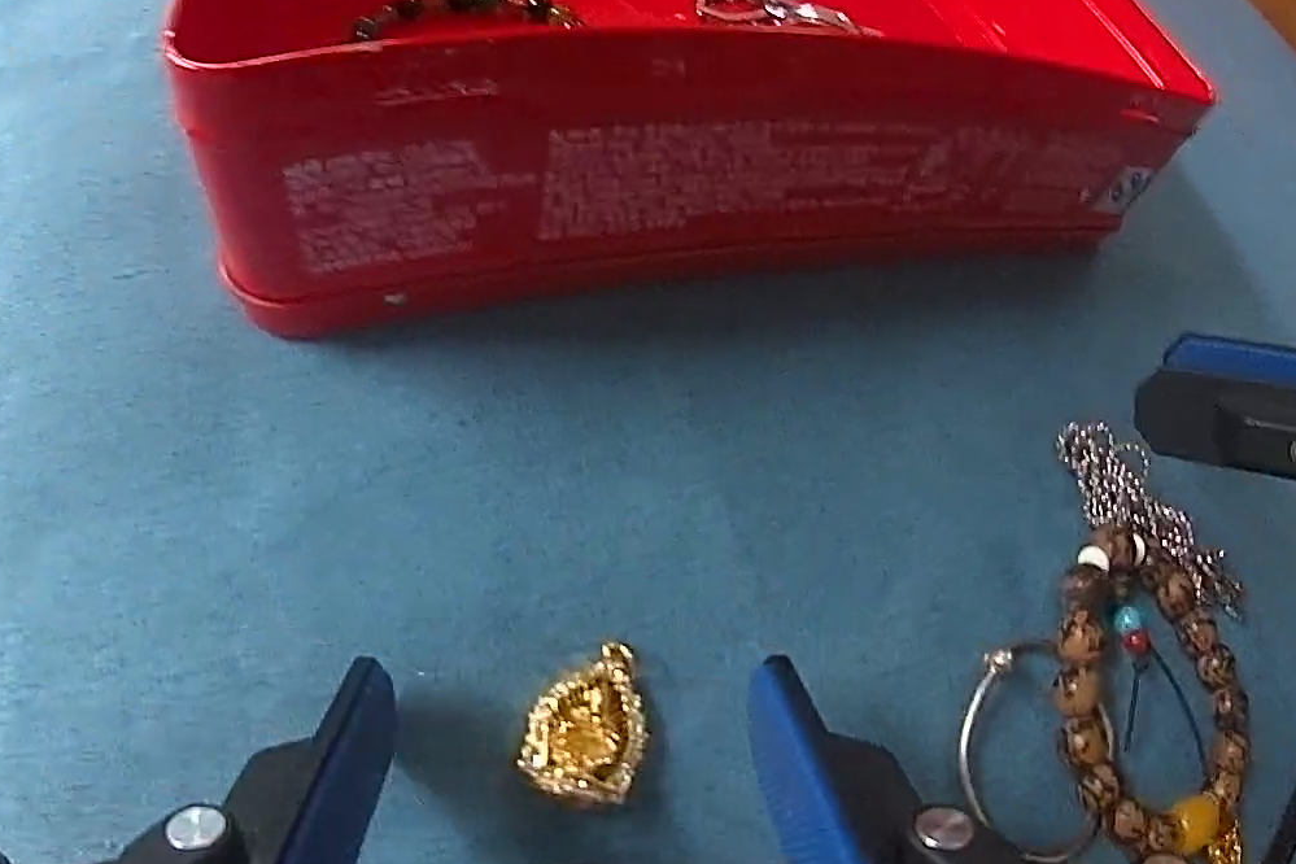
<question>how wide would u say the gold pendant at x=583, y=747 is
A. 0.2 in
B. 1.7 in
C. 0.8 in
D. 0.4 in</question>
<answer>C</answer>
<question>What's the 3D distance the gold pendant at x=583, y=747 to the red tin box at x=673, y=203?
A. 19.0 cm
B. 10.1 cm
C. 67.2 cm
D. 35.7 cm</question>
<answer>B</answer>
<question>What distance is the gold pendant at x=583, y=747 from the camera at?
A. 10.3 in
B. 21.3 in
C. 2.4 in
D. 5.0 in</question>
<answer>D</answer>
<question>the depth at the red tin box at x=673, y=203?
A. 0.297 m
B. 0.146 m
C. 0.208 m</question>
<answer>B</answer>
